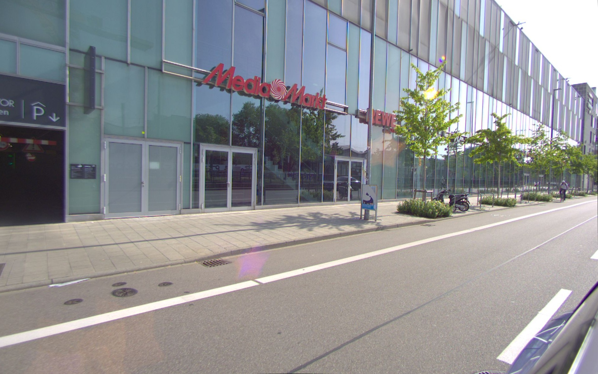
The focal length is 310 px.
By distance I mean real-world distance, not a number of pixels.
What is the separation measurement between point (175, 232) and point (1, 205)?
9152 millimetres

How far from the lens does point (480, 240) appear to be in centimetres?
804

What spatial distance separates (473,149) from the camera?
21.8m

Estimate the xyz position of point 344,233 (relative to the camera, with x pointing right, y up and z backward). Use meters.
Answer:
(1.44, -1.38, -8.91)

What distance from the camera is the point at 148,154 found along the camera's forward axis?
9887 millimetres

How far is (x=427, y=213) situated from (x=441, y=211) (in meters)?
0.61

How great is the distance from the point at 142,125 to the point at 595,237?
1366 centimetres

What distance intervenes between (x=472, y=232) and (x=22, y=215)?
553 inches

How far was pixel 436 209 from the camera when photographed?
13.1 m

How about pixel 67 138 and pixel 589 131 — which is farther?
pixel 589 131

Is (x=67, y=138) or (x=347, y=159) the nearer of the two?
(x=67, y=138)

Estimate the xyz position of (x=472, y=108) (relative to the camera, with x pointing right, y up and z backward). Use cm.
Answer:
(1478, 599, -2570)

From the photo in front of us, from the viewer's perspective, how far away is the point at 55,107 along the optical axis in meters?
8.35

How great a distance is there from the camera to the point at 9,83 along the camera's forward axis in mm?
7764

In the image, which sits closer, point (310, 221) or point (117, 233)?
point (117, 233)

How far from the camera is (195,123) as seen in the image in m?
10.7

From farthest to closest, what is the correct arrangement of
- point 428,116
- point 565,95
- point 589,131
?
point 589,131 > point 565,95 > point 428,116

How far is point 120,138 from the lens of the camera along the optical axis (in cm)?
939

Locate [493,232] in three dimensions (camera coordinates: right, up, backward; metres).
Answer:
(6.12, -1.44, -9.55)

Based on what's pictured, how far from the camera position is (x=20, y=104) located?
7911 mm

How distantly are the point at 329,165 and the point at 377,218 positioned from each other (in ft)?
115

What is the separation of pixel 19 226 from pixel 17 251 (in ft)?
8.40

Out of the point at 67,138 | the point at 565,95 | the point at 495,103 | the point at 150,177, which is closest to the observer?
the point at 67,138
